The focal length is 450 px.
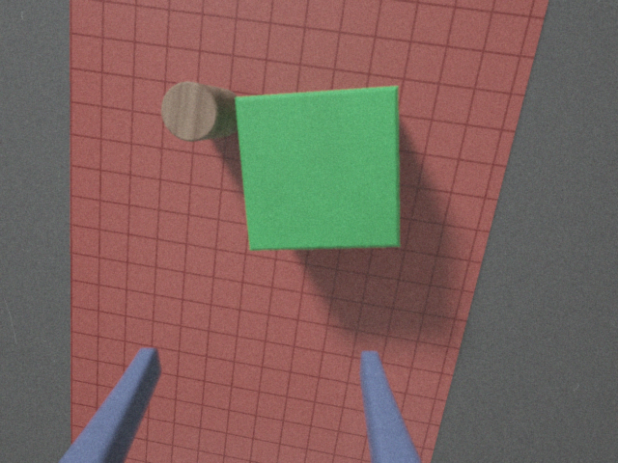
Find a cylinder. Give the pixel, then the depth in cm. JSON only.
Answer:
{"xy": [199, 112], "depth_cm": 16.6}

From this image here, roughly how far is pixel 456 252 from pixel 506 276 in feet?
0.088

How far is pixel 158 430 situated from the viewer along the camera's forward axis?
0.254 metres

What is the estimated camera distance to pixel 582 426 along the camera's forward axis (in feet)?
0.743

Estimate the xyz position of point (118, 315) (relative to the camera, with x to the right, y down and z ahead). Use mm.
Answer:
(-102, 45, 238)

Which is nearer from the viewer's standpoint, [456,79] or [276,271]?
[456,79]

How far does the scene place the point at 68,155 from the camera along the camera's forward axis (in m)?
0.220

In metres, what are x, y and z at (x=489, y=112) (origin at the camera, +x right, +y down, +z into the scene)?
(0.078, -0.052, 0.193)

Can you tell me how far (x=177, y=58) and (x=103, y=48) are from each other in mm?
35

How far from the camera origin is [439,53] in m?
0.189

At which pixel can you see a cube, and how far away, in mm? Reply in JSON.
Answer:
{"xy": [321, 169], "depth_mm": 153}

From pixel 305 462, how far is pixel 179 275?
0.413 ft

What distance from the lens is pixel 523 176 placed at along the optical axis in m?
0.199

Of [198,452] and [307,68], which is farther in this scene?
[198,452]

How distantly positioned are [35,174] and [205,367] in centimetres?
13.2

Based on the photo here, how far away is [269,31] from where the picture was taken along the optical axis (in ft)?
0.638

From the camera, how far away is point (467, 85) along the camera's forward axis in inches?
7.54

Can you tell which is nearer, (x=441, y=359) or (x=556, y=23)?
(x=556, y=23)

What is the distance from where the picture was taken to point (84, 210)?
225mm
